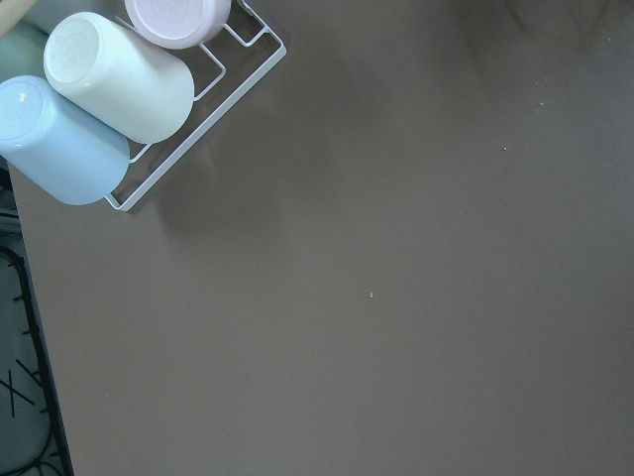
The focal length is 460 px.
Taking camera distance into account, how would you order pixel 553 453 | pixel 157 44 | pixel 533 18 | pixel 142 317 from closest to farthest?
1. pixel 157 44
2. pixel 553 453
3. pixel 533 18
4. pixel 142 317

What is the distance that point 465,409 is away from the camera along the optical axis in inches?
15.33

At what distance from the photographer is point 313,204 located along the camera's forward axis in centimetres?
42.6

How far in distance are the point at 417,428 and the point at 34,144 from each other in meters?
0.367

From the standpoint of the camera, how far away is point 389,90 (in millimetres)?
419

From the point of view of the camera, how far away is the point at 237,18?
449 millimetres

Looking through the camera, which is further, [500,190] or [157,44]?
[500,190]

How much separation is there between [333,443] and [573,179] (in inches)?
12.08

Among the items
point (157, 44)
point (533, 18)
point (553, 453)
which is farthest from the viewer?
point (533, 18)

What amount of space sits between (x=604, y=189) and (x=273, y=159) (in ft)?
0.942

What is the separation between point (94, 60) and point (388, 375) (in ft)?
1.080

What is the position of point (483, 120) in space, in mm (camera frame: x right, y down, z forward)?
(146, -105, 402)

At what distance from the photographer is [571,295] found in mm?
380

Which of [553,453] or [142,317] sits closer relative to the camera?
[553,453]

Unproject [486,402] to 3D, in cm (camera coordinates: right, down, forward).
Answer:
(14.3, 13.6, 38.7)

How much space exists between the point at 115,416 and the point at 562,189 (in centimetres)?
46.1

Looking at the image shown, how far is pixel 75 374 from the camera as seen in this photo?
1.504ft

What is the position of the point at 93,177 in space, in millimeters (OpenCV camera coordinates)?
(-170, -48, 350)

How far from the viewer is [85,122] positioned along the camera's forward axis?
328 millimetres

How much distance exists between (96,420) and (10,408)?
1.175 meters

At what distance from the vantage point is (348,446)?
1.329 ft

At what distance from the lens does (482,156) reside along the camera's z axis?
40.1cm

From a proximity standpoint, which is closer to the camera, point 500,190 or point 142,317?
point 500,190
